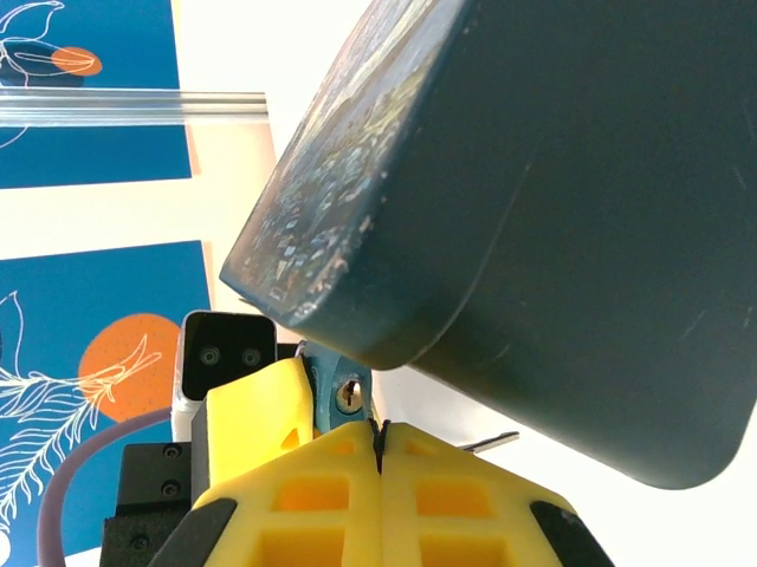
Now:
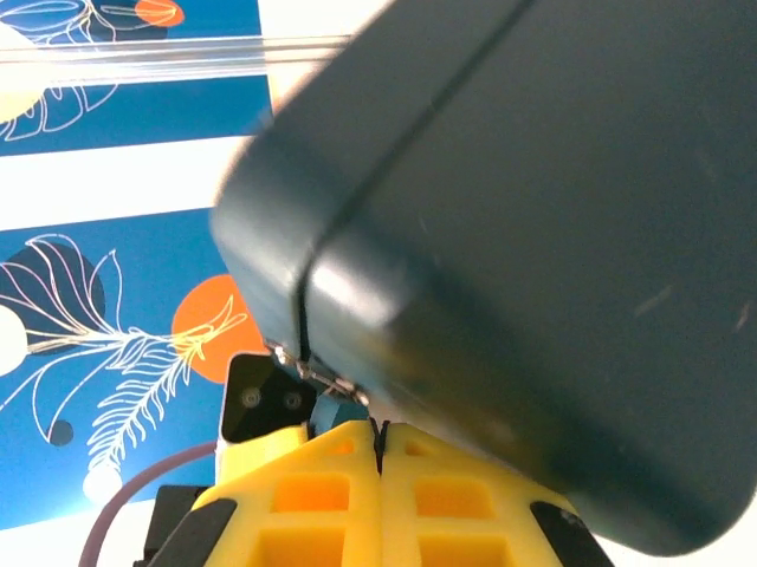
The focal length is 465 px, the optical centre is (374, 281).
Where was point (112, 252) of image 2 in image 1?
[13, 293]
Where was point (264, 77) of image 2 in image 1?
[181, 127]
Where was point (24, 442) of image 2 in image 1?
out of view
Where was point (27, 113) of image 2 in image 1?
out of view
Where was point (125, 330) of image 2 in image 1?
[25, 374]
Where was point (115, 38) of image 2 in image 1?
[27, 83]
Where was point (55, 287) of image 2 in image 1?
out of view
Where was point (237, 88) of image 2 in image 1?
[153, 135]
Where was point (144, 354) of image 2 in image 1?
[46, 400]
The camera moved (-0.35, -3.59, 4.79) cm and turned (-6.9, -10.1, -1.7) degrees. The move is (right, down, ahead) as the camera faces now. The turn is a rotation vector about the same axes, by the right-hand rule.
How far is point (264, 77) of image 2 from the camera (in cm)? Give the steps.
Match in image 1: (181, 127)
Lens distortion: small
Corrected for the turn = (181, 127) rotated by (6.9, 10.1, 1.7) degrees = (270, 68)
Disparity in y = 68 - 77 = -9 px, too small to triangulate
Estimated depth: about 73.6 cm
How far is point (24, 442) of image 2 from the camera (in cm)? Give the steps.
Match in image 1: out of view, so can't triangulate
Estimated depth: about 64.2 cm
